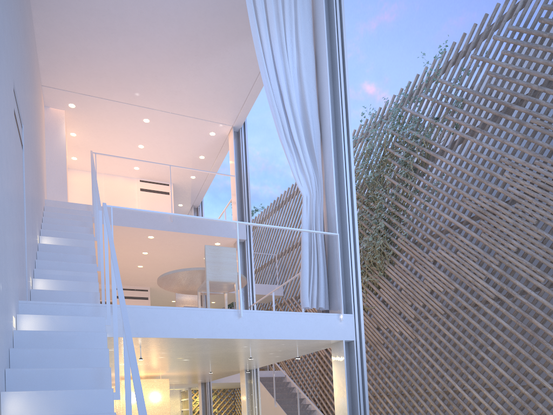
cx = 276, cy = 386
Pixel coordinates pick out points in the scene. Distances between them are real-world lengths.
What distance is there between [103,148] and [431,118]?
3.44 metres

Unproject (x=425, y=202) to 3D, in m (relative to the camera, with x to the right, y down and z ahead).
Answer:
(1.48, -1.83, 4.41)

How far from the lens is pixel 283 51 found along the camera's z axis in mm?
2819

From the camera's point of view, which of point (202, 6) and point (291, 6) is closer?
point (291, 6)

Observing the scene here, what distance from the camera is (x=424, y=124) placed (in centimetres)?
449

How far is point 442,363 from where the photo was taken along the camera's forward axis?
14.3ft

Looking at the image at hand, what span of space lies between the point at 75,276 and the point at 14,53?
113 cm

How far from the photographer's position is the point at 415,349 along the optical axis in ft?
21.4

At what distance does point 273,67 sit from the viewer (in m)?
2.79

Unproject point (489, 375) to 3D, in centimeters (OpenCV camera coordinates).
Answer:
(188, -9, 391)

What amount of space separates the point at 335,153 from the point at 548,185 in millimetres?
1766

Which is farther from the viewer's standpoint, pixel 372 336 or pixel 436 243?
pixel 372 336

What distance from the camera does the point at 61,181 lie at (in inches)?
163

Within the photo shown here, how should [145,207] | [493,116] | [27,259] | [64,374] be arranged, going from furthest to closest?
[145,207] > [493,116] > [27,259] > [64,374]

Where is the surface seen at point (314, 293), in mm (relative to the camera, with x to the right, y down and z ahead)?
(240, -583, 2801)

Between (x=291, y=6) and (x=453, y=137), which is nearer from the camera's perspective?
(x=291, y=6)

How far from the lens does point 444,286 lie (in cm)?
423

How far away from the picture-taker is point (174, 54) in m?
3.61

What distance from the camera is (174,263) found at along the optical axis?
16.9 ft

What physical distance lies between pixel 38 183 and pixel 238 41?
1923 millimetres

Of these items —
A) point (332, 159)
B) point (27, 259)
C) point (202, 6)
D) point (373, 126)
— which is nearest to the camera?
point (27, 259)

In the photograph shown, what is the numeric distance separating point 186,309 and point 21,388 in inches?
37.3

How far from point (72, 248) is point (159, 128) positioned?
2178 mm
